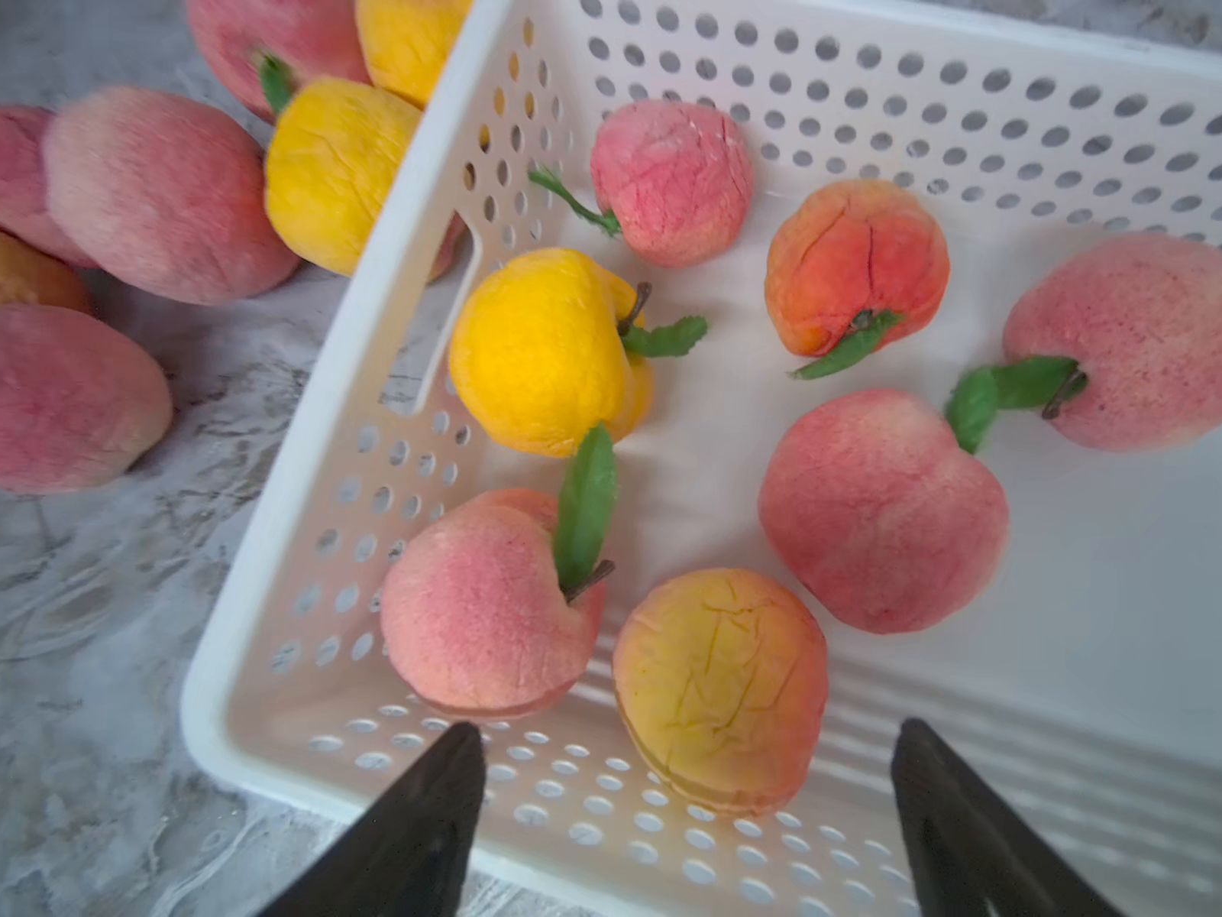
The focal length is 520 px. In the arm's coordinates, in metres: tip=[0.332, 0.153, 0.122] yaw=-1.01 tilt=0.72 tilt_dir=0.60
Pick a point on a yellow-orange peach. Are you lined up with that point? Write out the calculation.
Yellow-orange peach: at (721, 690)
Spot straight below the gripper: (697, 702)
Error right in the image ≈ 0.007 m
Error up in the image ≈ 0.003 m
Image right, in the arm's axes = (cos(yaw), sin(yaw)) = (cos(-1.01), sin(-1.01)) = (0.532, -0.847)
Image up, in the arm's axes = (-sin(yaw), cos(yaw)) = (0.847, 0.532)
Move = error right × image right + error up × image up = 0.007 × (0.532, -0.847) + 0.003 × (0.847, 0.532) = (0.006, -0.004) m
Goal = tip + move = (0.332, 0.153) + (0.006, -0.004) = (0.338, 0.149) m
Length of the move = √(0.006² + (-0.004)²) = 0.007 m
Lined up (within 0.02 m)? 0.007 < 0.02, so yes
